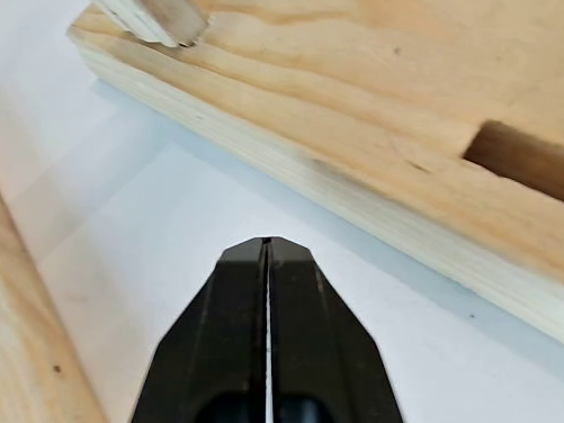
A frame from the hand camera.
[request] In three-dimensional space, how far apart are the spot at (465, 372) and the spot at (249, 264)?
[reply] Around 7.1 centimeters, point to point.
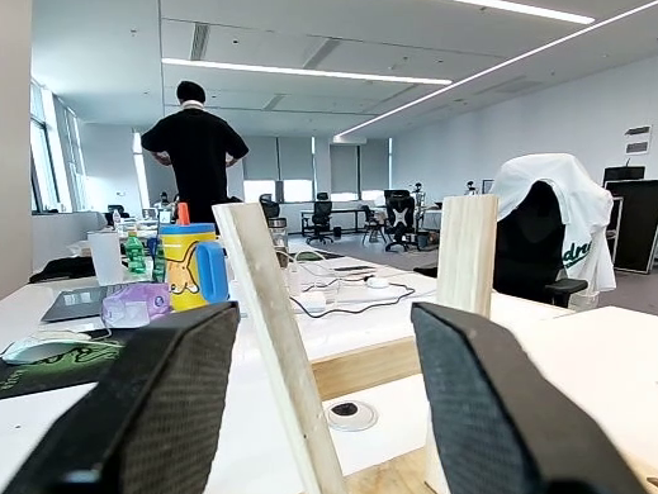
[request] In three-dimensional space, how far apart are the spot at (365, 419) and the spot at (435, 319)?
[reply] Around 35.1 centimeters, point to point.
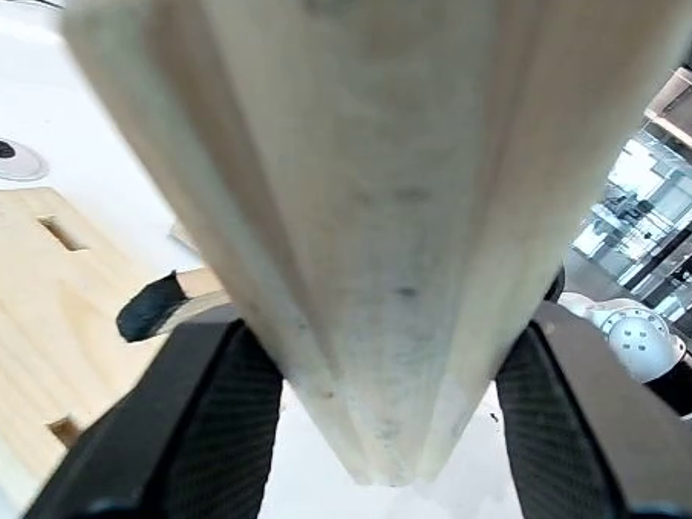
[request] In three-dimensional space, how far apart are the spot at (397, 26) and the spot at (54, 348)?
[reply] Around 28.3 centimeters, point to point.
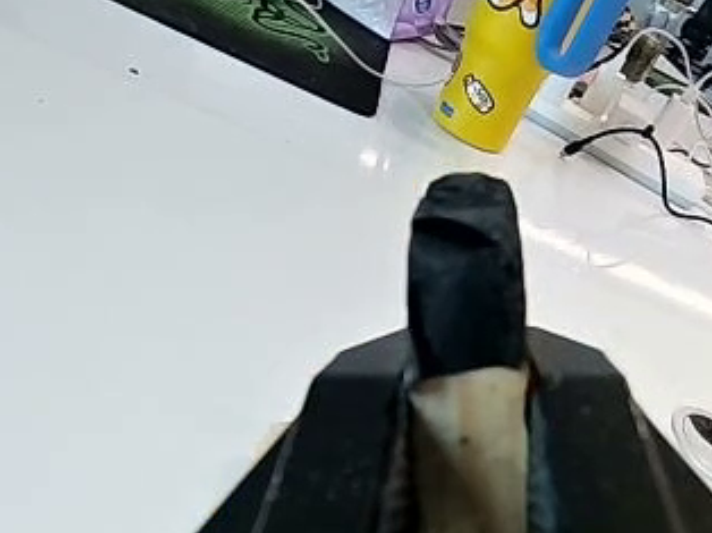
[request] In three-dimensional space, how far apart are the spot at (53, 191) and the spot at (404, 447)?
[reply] Around 25.9 centimeters, point to point.
